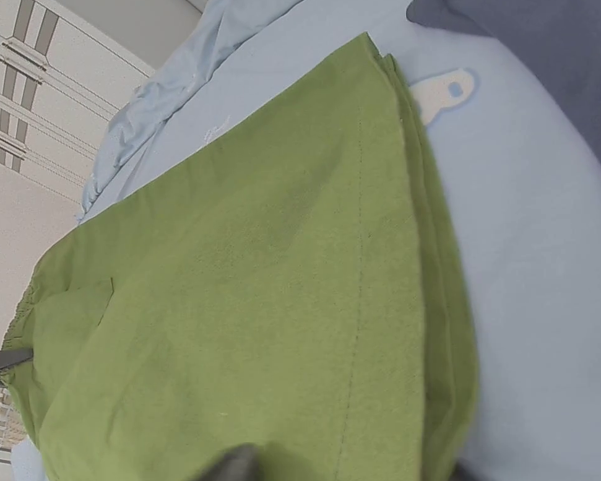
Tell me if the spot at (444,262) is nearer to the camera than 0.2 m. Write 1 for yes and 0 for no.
1

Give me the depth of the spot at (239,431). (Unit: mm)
About 96 mm.

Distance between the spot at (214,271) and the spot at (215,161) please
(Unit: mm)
98 mm

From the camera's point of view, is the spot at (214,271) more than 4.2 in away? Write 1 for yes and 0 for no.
1

